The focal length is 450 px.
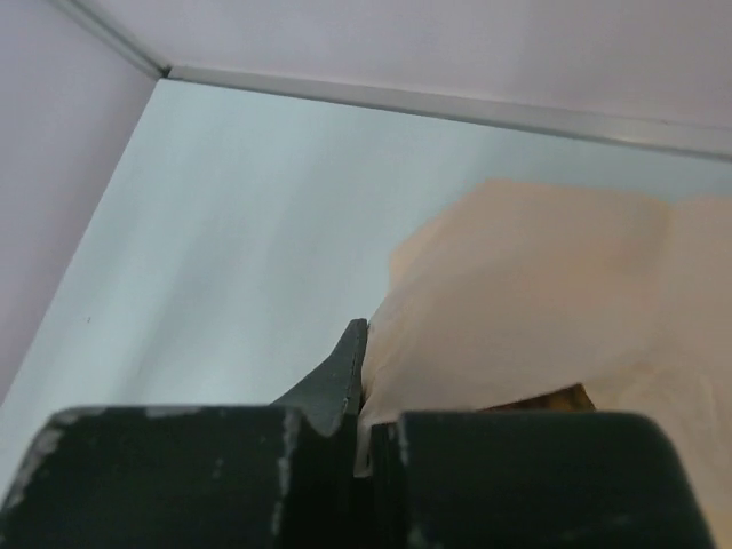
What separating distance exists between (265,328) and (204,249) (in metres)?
0.15

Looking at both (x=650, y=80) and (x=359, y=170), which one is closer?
(x=650, y=80)

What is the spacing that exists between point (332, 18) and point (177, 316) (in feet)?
1.25

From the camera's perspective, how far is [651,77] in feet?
1.08

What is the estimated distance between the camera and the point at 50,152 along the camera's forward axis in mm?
655

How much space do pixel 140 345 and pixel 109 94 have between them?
416 mm

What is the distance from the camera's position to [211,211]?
1.906 feet

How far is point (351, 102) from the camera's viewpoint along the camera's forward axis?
1.752ft

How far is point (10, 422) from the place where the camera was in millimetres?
634

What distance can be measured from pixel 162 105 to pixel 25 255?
31.1 cm

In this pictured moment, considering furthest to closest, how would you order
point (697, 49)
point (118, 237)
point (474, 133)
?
point (118, 237) > point (474, 133) > point (697, 49)

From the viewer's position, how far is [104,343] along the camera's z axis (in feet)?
1.96

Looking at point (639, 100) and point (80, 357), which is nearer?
point (639, 100)

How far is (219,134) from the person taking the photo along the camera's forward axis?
0.62 meters

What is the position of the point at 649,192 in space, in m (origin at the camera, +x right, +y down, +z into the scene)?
(0.235, -0.067, 0.366)

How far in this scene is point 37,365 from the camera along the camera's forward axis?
646 mm

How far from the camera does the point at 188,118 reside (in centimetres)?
66.1

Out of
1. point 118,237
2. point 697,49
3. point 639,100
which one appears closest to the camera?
point 697,49

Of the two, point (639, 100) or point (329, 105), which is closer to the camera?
point (639, 100)

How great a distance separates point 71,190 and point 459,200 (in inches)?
24.37

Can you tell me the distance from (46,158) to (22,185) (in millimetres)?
52

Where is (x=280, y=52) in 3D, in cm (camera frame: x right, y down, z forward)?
(-10.3, -25.9, 51.8)

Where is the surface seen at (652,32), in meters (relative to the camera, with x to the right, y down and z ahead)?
(0.192, -0.162, 0.295)
